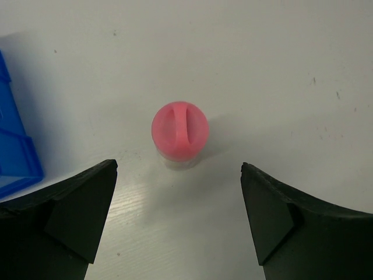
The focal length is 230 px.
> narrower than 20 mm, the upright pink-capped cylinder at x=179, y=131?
No
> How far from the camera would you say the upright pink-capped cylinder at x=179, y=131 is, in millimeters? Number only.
157
